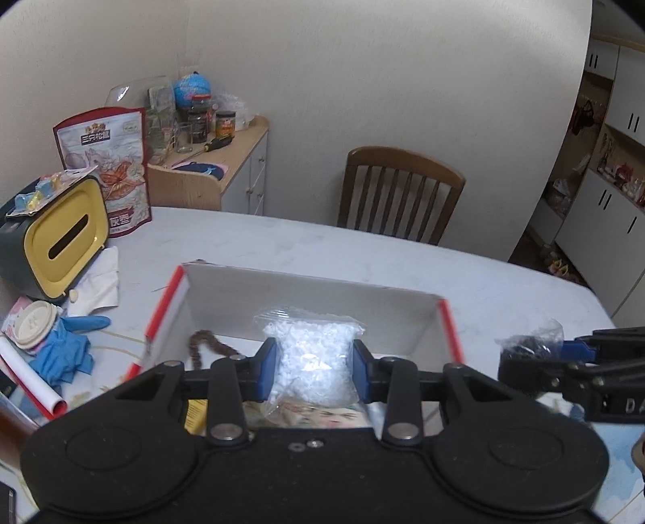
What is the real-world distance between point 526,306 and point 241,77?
109.9cm

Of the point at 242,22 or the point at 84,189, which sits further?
the point at 242,22

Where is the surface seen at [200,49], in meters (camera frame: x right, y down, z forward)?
(-0.415, -0.811, 0.794)

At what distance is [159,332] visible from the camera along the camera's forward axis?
0.228 metres

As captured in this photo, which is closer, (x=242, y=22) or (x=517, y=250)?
(x=242, y=22)

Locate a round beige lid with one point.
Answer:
[34, 327]

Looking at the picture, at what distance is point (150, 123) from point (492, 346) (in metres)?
0.867

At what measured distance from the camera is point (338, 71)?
34.32 inches

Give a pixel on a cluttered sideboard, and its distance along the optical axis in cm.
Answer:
(229, 168), 65.6 cm

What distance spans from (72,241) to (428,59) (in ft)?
3.769

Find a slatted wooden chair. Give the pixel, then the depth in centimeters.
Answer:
(399, 194), 110.3 centimeters

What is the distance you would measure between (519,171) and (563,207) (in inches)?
65.02

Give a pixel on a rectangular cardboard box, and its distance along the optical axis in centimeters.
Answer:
(315, 298), 30.8 centimeters

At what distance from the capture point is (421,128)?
0.992 m

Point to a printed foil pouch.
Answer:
(107, 161)

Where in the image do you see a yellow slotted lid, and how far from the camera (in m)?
(61, 238), 0.304 m

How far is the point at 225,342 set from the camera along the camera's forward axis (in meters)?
0.341

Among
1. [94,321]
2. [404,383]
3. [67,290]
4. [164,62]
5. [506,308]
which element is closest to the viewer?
[404,383]

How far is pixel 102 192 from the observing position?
377mm

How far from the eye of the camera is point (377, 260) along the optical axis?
0.509m

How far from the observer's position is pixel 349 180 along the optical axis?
101.2 centimetres

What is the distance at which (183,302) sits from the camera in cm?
28.8

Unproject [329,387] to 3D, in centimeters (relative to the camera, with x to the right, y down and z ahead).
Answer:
(0.6, 5.6, 14.3)
